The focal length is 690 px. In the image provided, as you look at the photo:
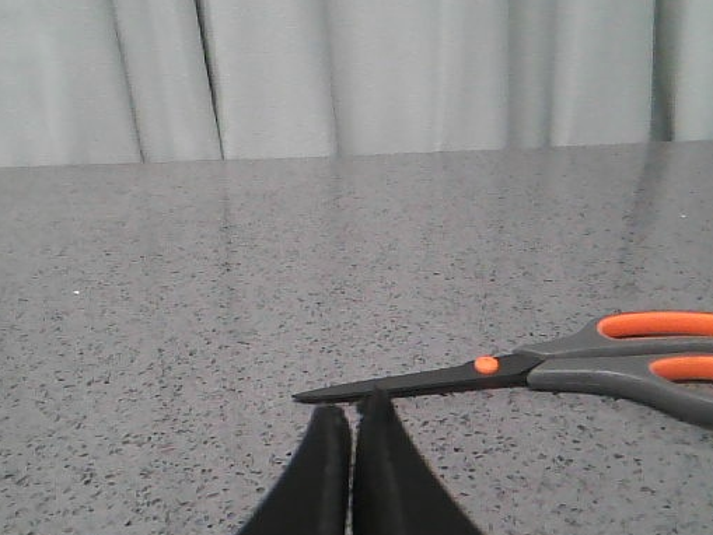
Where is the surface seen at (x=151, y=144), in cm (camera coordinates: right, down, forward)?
(-18.5, -11.1, 62.6)

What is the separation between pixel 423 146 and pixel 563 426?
1.363ft

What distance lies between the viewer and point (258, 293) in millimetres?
377

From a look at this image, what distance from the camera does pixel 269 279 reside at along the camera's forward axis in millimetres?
393

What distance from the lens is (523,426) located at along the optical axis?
26.6 cm

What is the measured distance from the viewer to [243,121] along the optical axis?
0.62 metres

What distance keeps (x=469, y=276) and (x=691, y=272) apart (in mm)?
121

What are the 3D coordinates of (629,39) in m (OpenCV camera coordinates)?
(0.240, -0.200, 0.611)

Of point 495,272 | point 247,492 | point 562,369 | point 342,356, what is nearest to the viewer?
point 247,492

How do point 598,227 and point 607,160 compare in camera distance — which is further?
point 607,160

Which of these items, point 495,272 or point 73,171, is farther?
point 73,171

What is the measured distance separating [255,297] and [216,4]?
31.7 centimetres

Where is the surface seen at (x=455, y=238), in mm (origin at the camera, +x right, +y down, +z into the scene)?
(64, -18, 442)

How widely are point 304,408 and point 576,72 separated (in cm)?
46.1

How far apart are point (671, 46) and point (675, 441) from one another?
19.46 inches

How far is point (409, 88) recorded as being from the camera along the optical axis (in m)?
0.63

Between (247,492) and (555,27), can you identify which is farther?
(555,27)

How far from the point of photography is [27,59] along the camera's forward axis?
0.59 metres

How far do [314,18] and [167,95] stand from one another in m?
0.14

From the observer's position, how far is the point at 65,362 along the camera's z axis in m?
0.32

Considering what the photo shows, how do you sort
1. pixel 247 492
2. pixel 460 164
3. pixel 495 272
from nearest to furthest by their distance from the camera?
pixel 247 492, pixel 495 272, pixel 460 164

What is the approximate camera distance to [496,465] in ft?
0.81

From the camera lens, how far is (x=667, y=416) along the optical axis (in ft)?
0.89
